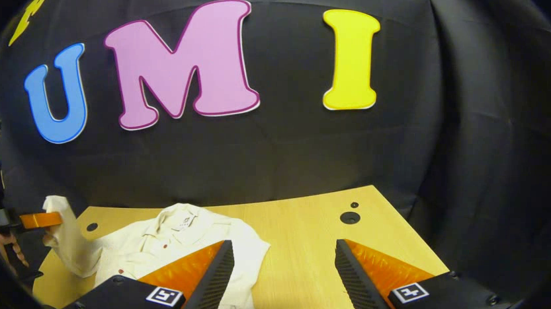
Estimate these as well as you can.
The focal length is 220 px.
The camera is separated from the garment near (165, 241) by 46 centimeters.
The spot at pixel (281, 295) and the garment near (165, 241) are 34 centimeters apart.
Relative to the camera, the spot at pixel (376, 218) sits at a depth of 51 centimeters.
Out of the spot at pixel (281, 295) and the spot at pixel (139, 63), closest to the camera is the spot at pixel (281, 295).
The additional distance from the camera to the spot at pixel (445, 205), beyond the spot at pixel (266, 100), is 9 centimeters.
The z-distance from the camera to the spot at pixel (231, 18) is 36 centimeters.
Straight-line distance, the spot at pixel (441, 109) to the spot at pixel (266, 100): 60 centimeters.
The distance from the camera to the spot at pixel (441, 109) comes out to 55 centimeters.
